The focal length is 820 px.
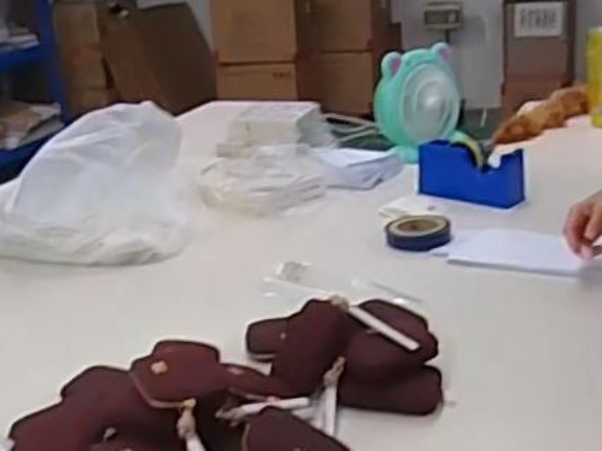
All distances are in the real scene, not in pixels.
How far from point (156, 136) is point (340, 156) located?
0.435 meters

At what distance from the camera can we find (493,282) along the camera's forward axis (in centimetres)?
124.5

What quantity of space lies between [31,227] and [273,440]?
79.9cm

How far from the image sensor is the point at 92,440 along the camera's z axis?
0.822 meters

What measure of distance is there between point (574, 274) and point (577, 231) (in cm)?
6.9

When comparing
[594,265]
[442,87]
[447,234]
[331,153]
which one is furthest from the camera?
[442,87]

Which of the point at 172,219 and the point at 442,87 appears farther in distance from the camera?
the point at 442,87

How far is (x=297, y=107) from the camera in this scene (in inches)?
86.59

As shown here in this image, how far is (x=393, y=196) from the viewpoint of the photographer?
5.410 ft

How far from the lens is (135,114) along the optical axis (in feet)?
4.979

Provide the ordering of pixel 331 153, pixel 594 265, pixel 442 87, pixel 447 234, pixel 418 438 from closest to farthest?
pixel 418 438
pixel 594 265
pixel 447 234
pixel 331 153
pixel 442 87

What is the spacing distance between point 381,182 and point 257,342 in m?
0.763

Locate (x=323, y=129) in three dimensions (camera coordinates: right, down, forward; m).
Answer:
(0.061, -0.265, 2.256)

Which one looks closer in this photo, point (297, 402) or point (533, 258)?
point (297, 402)

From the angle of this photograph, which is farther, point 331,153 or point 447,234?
point 331,153

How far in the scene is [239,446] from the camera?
78.5 cm

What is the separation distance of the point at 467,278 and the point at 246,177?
585 mm

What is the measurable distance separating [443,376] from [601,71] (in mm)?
1521

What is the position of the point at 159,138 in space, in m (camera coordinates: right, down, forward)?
(-0.264, -0.163, 1.522)

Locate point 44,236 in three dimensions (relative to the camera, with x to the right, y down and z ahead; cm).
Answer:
(-42.6, 1.8, 135.4)

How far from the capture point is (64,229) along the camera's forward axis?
1409 mm

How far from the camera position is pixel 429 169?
5.367 ft

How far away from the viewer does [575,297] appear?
1.200 m
